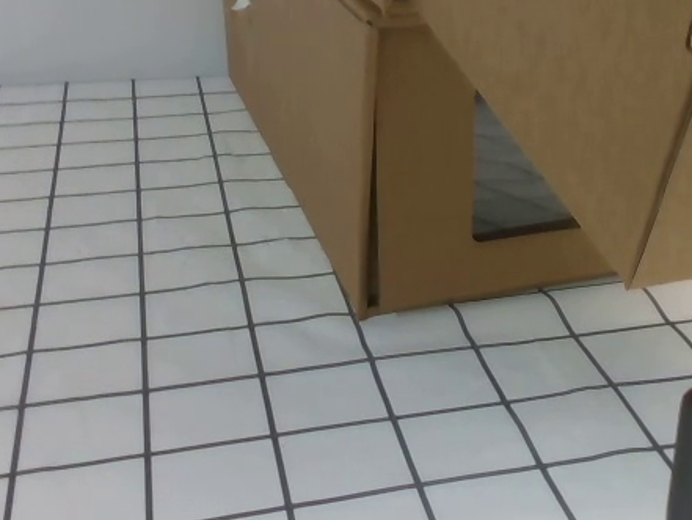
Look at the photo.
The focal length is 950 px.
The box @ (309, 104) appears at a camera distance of 19.3 inches.
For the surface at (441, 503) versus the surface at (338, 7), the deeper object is the surface at (338, 7).
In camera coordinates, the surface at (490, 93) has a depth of 12.4 inches.
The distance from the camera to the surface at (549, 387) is 15.8 inches.
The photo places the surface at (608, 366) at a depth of 16.3 inches.
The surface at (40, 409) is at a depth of 15.3 inches.
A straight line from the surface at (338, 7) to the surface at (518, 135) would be 5.9 inches long.
